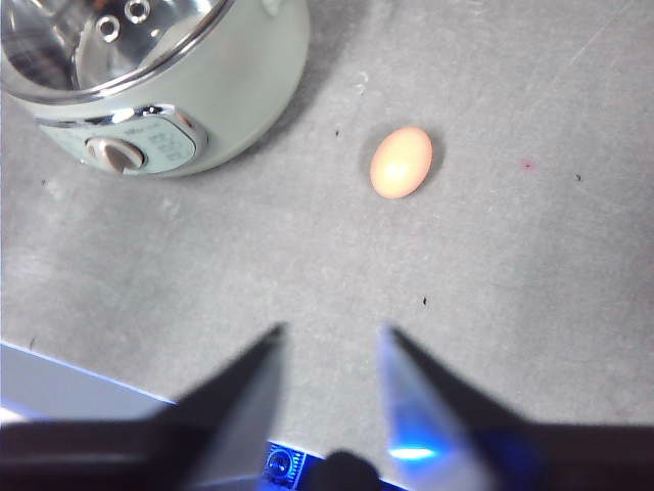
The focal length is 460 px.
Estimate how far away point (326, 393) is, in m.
0.350
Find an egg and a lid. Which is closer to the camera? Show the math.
Egg: pixel (401, 164), depth ≈ 35.1 cm
Lid: pixel (68, 50), depth ≈ 42.2 cm
Compare the depths: 35.1 < 42.2
Closer: egg
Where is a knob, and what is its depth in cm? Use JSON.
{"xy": [117, 155], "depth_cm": 33.8}
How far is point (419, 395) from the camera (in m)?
0.090
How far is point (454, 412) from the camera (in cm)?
8.3
